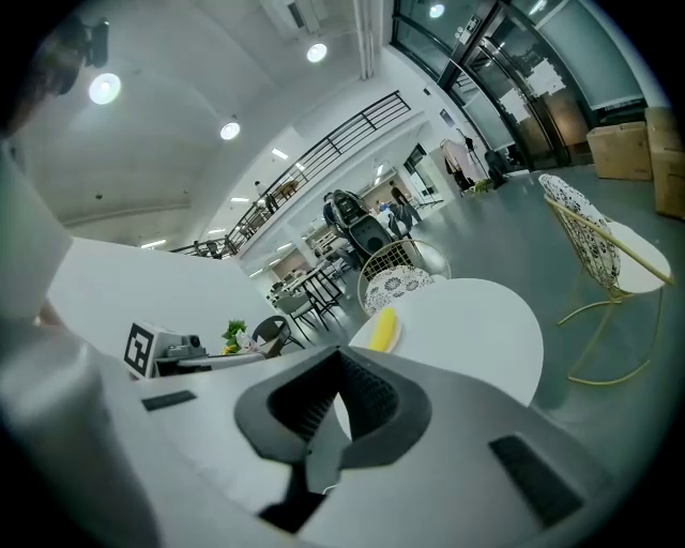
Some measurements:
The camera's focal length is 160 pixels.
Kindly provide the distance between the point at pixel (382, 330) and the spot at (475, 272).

about 1.65 m

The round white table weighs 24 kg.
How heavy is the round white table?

The round white table weighs 24 kg.

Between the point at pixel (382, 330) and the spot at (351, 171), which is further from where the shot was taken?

the spot at (351, 171)

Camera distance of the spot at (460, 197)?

about 3.54 m

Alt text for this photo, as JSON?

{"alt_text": "Fisheye view past a gripper toward a round white table with a yellow object on it, in a large open indoor space"}

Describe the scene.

A fisheye camera looks past a gripper with dark jaws toward a round white table holding a long yellow object. Wire-framed chairs with patterned cushions stand near the table on a grey floor. Behind them is a large open room with a railed upper level, more tables and chairs, glass doors and cardboard boxes.

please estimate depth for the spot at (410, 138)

about 4.17 m

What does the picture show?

It shows a gripper's view of a round white table with a yellow object on it, in a spacious room with chairs and an upper level.

